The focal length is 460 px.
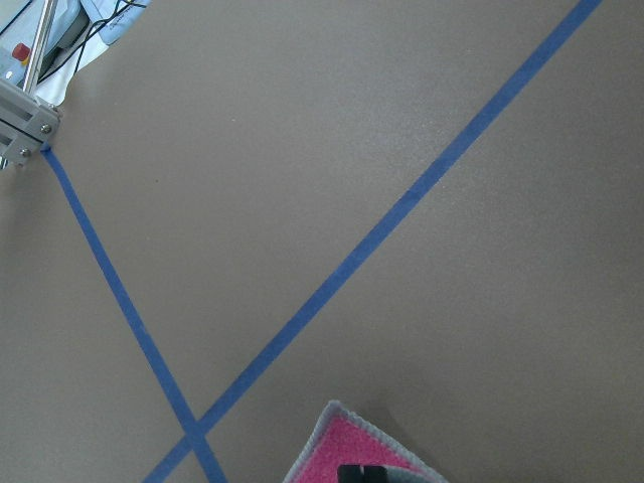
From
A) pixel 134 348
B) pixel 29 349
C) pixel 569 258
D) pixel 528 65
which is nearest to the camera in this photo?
pixel 569 258

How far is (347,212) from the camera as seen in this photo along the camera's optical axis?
0.897 feet

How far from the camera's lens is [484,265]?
0.735 feet

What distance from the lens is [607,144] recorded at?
0.713 feet

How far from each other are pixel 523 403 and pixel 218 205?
8.91 inches

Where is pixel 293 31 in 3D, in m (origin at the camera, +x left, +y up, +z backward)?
(0.022, 0.161, -0.360)

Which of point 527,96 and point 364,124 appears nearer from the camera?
point 527,96

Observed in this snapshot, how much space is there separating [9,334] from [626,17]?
490 mm

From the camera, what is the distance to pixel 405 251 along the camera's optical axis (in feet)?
0.809

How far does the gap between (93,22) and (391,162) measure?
66.9 centimetres

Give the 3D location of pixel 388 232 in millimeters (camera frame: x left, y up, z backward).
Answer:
(-37, 4, -255)

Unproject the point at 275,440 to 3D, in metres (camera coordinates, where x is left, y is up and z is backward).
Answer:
(0.025, -0.104, -0.242)

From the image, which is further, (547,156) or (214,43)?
(214,43)

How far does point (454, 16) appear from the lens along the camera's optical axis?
0.289m

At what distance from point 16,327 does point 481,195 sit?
0.386m

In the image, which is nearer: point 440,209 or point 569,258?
point 569,258

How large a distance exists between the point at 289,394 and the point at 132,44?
0.405 m

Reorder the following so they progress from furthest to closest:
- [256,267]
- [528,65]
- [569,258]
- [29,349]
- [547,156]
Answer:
1. [29,349]
2. [256,267]
3. [528,65]
4. [547,156]
5. [569,258]

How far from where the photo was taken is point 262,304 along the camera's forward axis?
0.279 m

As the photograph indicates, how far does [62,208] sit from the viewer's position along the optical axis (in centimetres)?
42.5

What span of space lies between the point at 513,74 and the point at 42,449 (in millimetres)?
389

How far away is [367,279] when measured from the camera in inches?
9.87

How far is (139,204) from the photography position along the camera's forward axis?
1.223 feet
